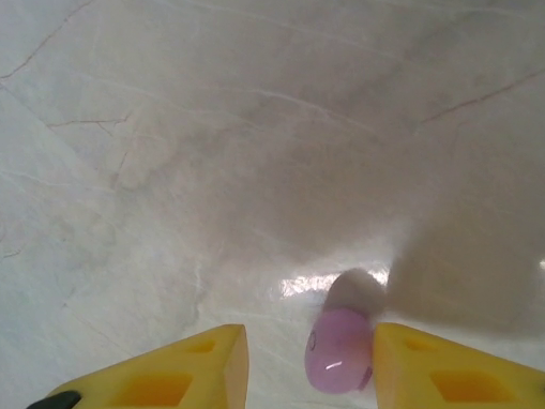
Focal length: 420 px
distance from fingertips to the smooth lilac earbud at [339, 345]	0.7 cm
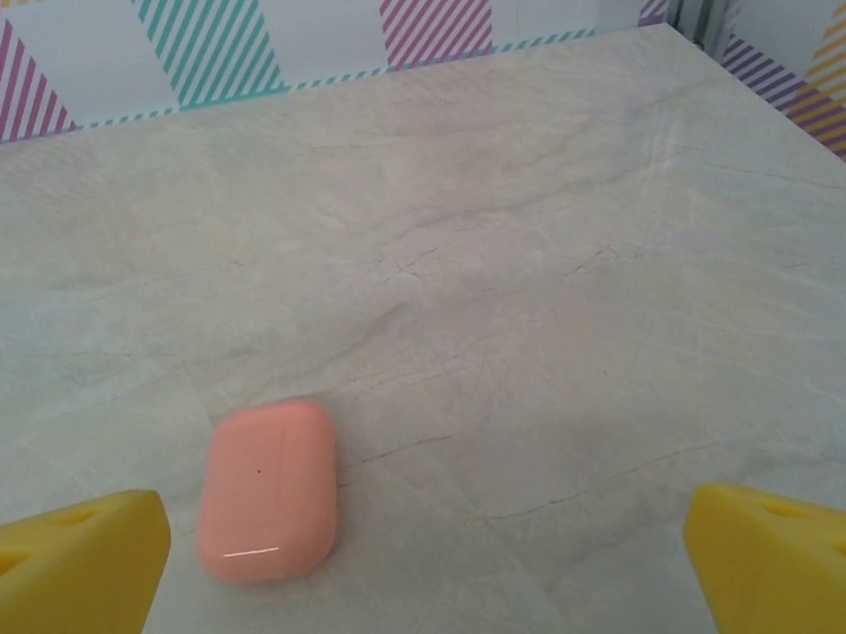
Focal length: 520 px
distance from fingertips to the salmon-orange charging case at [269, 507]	8.6 cm
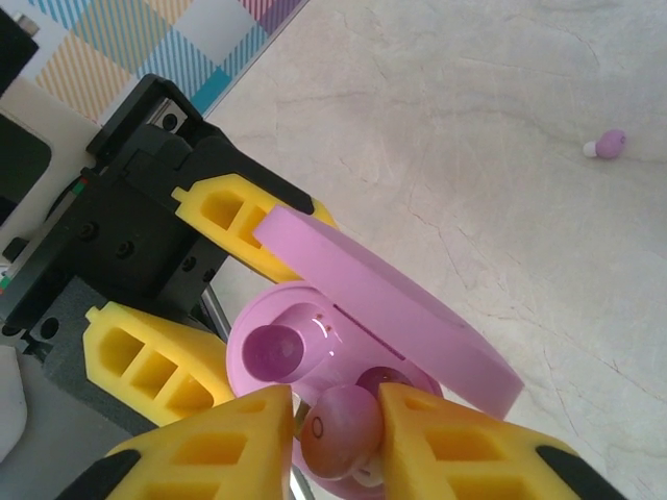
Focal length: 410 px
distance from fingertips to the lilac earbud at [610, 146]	31.2 cm
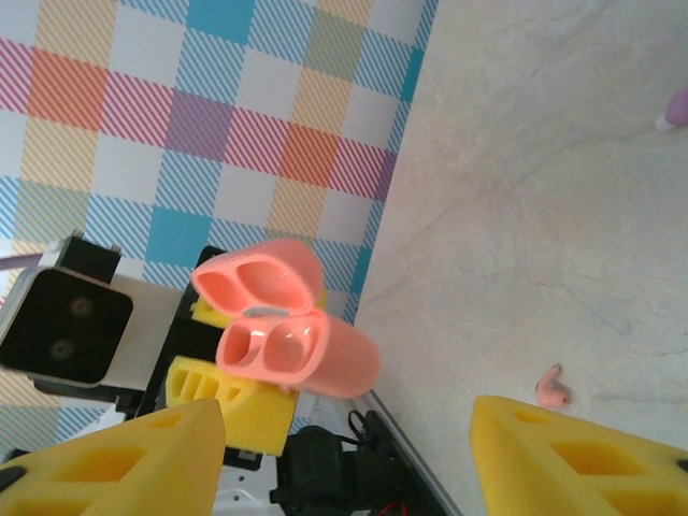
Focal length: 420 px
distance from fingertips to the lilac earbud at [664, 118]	30.3 cm
